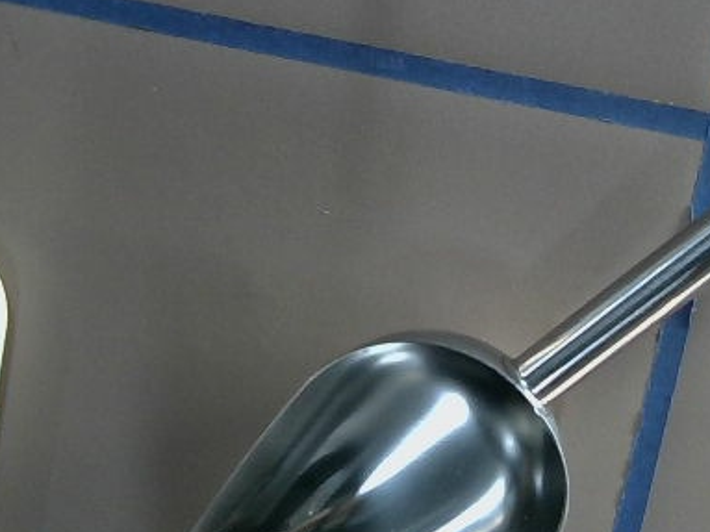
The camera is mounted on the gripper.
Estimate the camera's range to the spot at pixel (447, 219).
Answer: 12.1 in
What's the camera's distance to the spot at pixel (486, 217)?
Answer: 12.0 in
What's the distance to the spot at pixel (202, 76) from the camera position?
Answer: 12.4 in
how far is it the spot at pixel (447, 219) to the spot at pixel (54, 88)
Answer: 5.9 in
